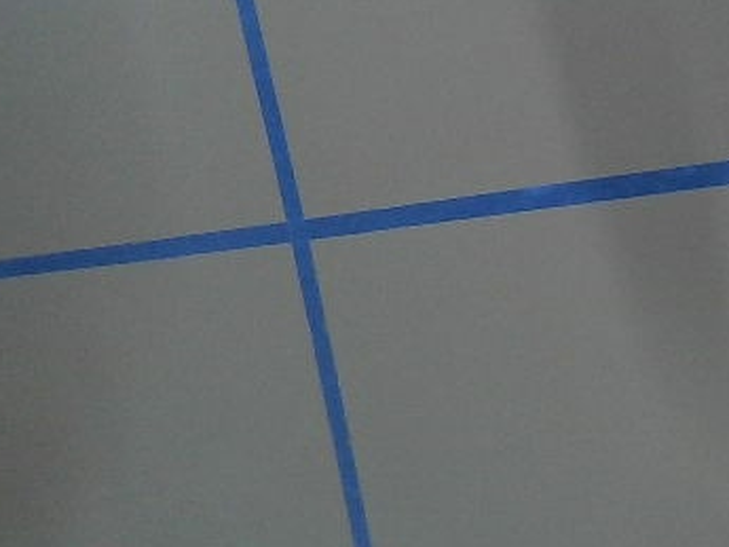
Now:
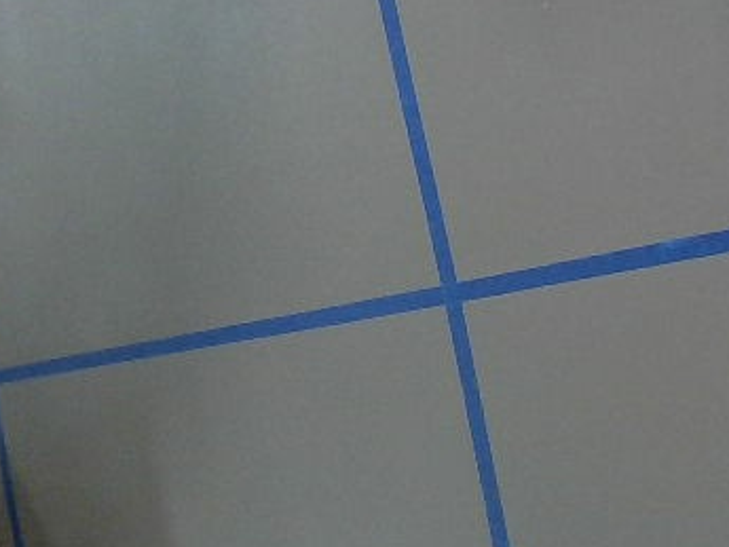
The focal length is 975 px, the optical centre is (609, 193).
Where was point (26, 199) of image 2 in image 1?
out of view
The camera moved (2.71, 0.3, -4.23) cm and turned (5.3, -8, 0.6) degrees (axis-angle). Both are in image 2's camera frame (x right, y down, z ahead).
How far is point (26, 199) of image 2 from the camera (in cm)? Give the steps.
In image 1: out of view, so can't triangulate
Estimated depth ~ 64.0 cm
